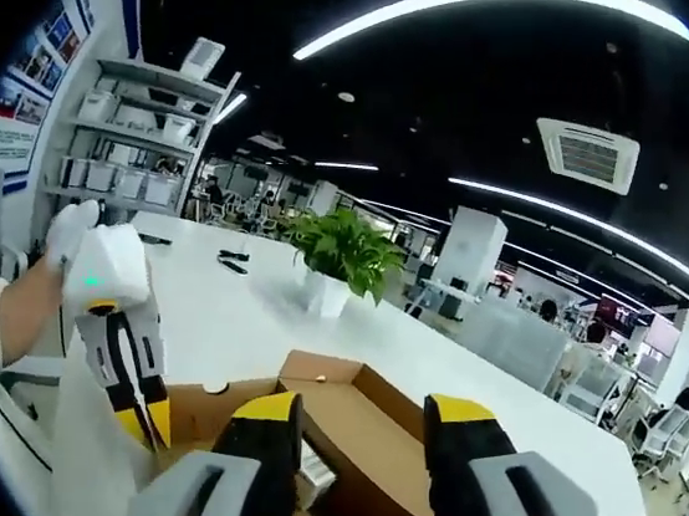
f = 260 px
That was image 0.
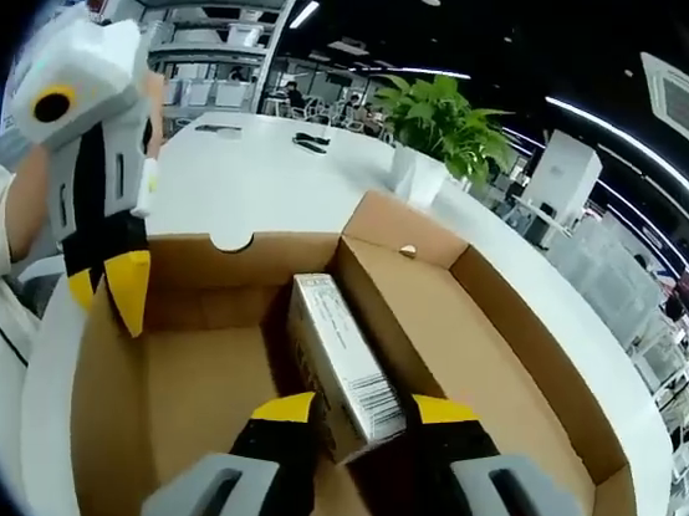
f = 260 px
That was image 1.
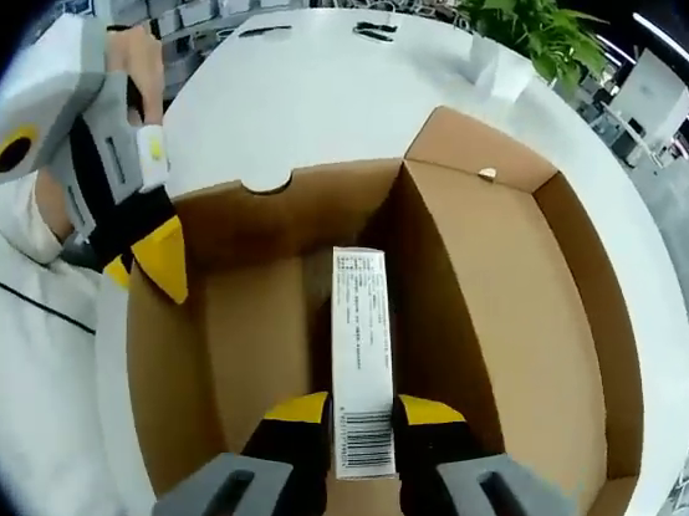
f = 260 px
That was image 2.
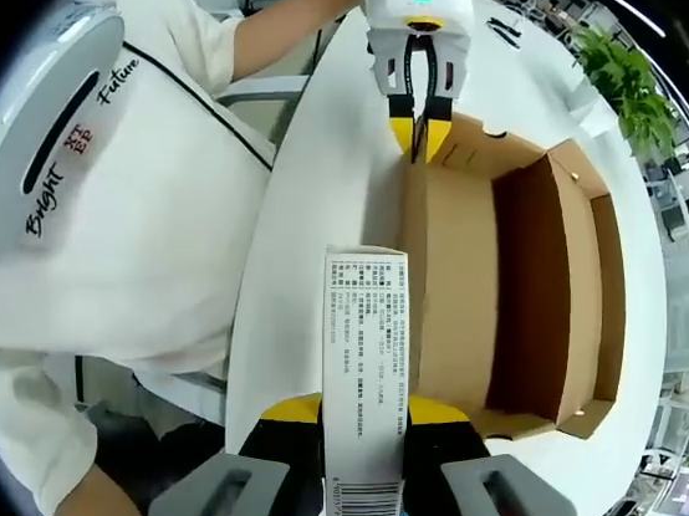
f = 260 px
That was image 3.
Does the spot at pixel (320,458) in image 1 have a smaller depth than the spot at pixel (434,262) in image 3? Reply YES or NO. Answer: YES
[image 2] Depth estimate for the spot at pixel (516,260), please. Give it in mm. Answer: 131 mm
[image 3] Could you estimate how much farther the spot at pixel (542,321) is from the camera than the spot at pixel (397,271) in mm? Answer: 112 mm
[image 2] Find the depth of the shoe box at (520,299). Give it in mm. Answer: 116 mm
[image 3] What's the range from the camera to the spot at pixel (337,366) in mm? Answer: 78 mm
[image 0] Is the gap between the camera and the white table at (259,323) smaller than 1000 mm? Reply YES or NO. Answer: YES
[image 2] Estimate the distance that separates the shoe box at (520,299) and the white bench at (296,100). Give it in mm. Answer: 369 mm
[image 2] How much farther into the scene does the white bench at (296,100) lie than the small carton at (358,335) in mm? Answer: 211 mm
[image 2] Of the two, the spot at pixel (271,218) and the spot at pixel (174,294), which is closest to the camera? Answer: the spot at pixel (174,294)
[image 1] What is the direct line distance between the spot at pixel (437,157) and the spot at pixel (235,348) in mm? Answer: 564 mm
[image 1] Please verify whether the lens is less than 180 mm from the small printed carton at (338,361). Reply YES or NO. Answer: YES
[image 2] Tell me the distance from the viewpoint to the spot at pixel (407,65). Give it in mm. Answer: 442 mm
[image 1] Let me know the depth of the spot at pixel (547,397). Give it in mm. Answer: 151 mm
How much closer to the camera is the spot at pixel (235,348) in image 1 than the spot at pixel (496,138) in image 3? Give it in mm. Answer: 38 mm
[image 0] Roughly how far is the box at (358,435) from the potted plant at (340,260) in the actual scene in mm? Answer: 516 mm
